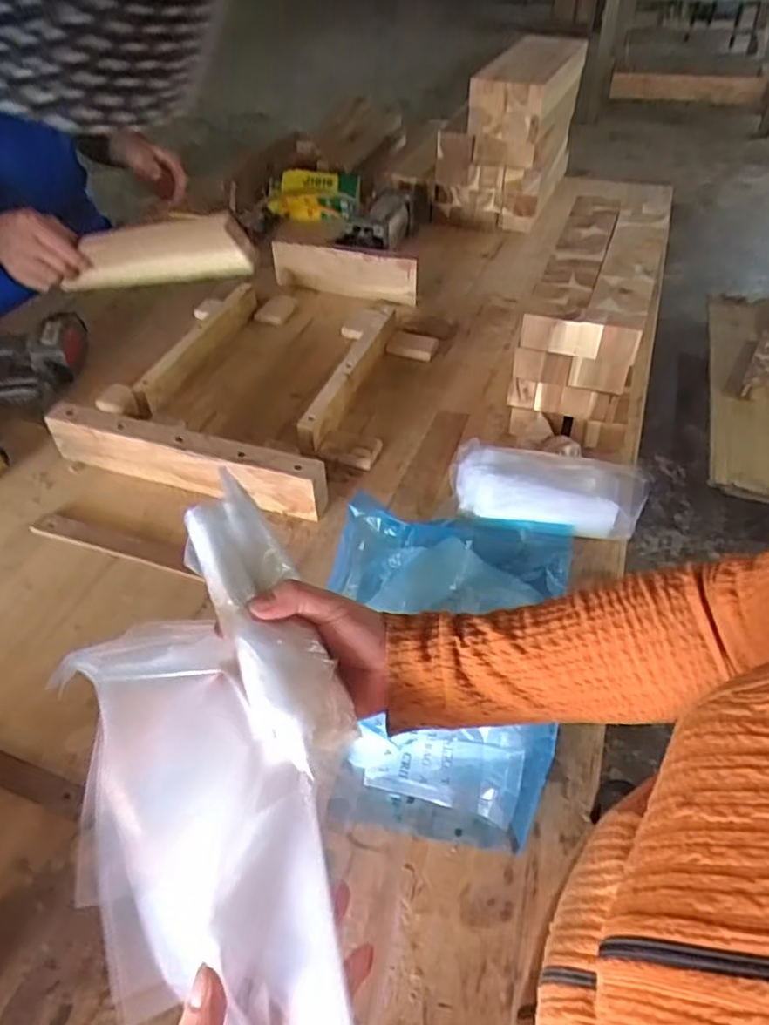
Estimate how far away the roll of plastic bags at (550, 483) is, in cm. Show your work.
Opposite edges: (452, 473), (643, 509)
True size ≈ 21.1 cm
Size in pixels = √((643 - 452)² + (509 - 473)²) = 194 px
Focal length ≈ 650 px
Depth = focal length × true size / size in pixels = 650 × 21.1 / 194 = 70.7 cm
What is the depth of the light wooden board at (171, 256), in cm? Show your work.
Opposite edges: (64, 282), (256, 263)
True size ≈ 23.4 cm
Size in pixels = √((256 - 64)² + (282 - 263)²) = 193 px
Depth = focal length × true size / size in pixels = 650 × 23.4 / 193 = 78.8 cm
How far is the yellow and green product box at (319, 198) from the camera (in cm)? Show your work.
Opposite edges: (267, 192), (360, 201)
True size ≈ 17.5 cm
Size in pixels = √((360 - 267)² + (201 - 192)²) = 93 px
Depth = focal length × true size / size in pixels = 650 × 17.5 / 93 = 122.3 cm
